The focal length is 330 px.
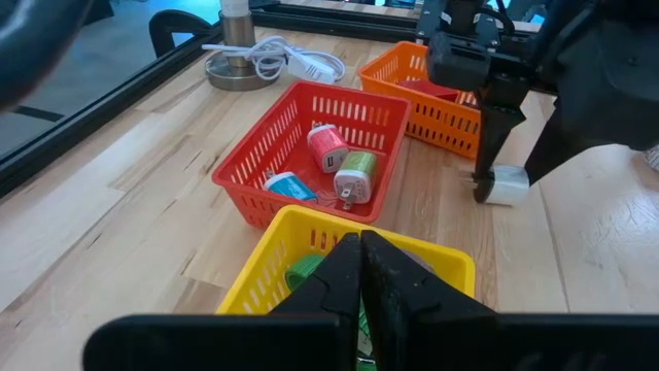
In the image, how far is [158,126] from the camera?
36.0 cm

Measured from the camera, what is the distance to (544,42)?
0.207m

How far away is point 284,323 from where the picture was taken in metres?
0.034

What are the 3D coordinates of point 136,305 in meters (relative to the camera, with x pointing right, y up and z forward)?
(-0.127, -0.076, 0.215)

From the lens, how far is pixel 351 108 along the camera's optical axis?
31.6 cm

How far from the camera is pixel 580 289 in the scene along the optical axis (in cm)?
23.0

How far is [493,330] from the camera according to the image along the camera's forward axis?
36 mm

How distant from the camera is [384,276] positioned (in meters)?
0.075

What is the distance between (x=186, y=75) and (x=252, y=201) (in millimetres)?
305

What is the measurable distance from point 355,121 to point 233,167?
133 mm

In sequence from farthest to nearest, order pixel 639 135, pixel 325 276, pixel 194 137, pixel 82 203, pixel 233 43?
pixel 233 43 > pixel 194 137 > pixel 82 203 > pixel 639 135 > pixel 325 276

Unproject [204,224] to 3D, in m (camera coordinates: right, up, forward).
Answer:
(-0.101, -0.028, 0.265)

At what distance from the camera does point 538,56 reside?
0.211 meters

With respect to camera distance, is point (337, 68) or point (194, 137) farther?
point (337, 68)

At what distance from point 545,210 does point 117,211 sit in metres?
0.358

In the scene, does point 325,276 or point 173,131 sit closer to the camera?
point 325,276

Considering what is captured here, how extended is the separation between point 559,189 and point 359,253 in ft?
0.960
